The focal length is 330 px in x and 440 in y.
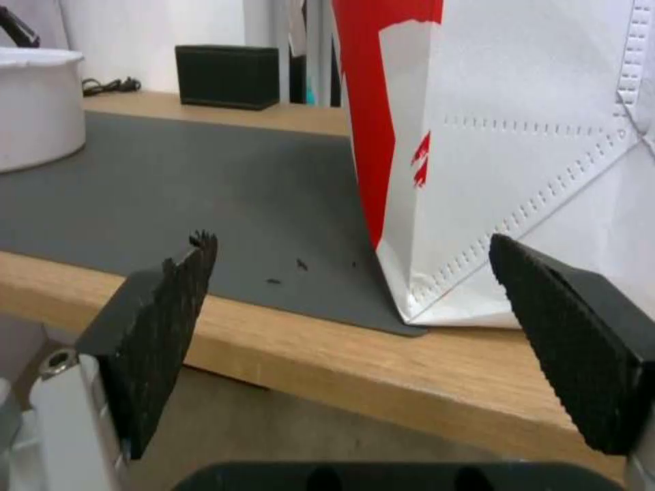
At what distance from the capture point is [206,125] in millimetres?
618

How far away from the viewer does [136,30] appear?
0.867 metres

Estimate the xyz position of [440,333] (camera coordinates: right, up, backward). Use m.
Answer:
(0.078, -0.047, -0.233)

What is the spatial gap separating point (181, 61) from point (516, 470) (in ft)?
2.758

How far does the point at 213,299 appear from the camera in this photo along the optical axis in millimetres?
249

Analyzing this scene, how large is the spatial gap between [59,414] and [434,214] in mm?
190

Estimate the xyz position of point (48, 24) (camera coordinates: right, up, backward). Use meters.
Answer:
(-0.751, 0.442, -0.876)

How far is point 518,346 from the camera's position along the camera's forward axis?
22.7 cm

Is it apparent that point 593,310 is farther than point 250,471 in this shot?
Yes

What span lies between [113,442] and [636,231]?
10.44 inches

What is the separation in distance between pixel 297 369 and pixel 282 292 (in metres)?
0.052

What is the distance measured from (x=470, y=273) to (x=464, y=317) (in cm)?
2.5

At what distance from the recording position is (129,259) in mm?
281

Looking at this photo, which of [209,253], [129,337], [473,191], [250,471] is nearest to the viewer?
[250,471]

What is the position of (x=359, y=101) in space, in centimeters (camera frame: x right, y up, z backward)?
(2.0, 7.4, -22.7)

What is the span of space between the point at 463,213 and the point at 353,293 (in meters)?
0.093

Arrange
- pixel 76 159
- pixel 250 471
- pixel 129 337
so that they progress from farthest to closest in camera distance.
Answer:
pixel 76 159 > pixel 129 337 > pixel 250 471

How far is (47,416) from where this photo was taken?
0.063 m

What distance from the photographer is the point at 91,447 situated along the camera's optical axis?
6.0 centimetres

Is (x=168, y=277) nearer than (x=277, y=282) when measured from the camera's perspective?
Yes

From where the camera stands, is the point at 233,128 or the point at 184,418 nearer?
the point at 233,128

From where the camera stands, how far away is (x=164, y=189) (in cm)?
39.1

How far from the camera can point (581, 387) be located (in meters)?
0.085
